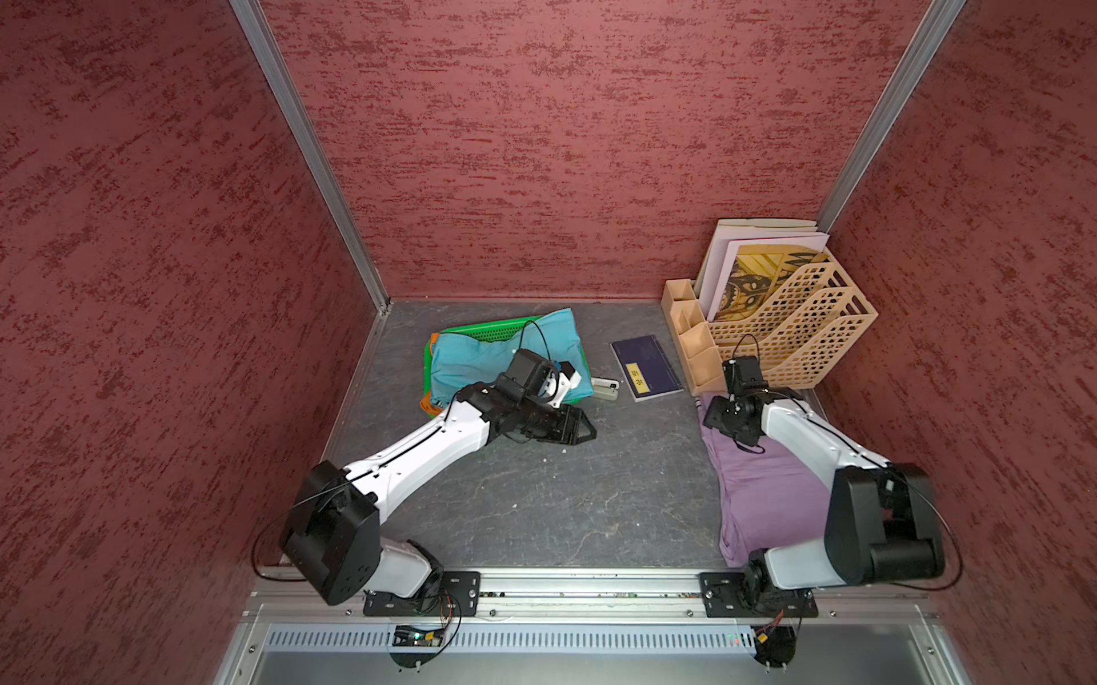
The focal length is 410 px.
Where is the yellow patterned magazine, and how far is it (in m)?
(756, 272), 0.995 m
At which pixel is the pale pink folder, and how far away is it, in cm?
(732, 234), 99.4 cm
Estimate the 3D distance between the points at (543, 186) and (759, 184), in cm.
51.1
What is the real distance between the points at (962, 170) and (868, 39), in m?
0.293
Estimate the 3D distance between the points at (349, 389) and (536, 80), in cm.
86.6
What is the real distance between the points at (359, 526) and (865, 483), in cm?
53.0
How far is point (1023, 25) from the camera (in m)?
0.608
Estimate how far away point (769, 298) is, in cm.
101.9
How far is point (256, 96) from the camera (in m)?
0.757
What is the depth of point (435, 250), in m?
1.131
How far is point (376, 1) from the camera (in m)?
0.713
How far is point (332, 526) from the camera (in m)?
0.457
